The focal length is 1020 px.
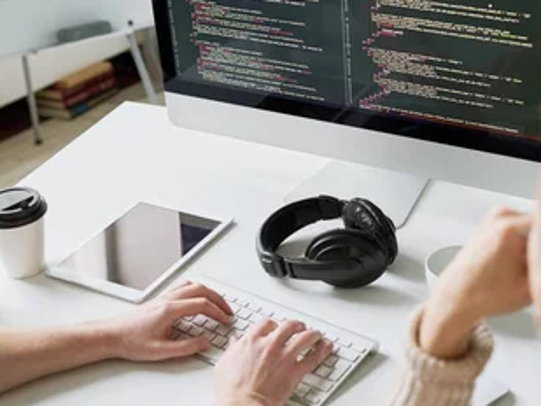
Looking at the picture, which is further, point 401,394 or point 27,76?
point 27,76

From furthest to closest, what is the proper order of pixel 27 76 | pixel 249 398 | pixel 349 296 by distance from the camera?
1. pixel 27 76
2. pixel 349 296
3. pixel 249 398

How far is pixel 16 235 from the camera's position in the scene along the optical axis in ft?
4.31

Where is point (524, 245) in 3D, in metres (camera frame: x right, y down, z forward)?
(0.21, 0.04, 0.83)

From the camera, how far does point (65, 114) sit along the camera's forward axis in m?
3.50

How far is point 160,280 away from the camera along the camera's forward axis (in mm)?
1322

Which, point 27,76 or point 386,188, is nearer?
point 386,188

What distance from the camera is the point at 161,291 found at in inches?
51.6

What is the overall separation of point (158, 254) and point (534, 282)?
2.51ft

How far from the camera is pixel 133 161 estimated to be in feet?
5.35

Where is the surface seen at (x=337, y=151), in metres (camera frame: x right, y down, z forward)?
(0.09, -0.07, 1.42)

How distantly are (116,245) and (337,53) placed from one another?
1.31ft

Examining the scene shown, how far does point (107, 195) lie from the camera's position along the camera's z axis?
155 cm

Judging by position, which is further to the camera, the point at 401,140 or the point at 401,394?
the point at 401,140

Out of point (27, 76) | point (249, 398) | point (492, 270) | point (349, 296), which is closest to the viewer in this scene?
point (492, 270)

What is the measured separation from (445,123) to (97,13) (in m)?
1.22

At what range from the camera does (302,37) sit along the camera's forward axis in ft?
4.48

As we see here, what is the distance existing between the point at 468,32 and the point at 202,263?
46 cm

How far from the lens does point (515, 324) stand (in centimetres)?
118

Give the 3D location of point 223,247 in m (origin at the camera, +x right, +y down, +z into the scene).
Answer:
(-0.06, 0.06, 1.39)

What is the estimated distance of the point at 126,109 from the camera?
1808 mm

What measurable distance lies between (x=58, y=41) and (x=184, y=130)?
74cm

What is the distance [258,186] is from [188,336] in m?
0.39
